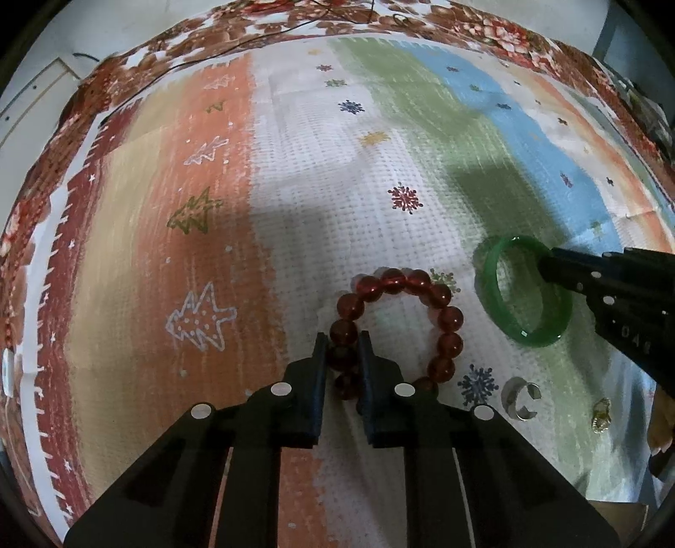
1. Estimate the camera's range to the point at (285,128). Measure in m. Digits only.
0.178
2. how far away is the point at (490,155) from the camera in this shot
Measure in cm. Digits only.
17.7
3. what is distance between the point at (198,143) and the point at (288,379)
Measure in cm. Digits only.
20.5
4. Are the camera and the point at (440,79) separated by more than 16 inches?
no
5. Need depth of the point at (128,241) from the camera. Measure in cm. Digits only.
13.9
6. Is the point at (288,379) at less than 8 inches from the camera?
yes
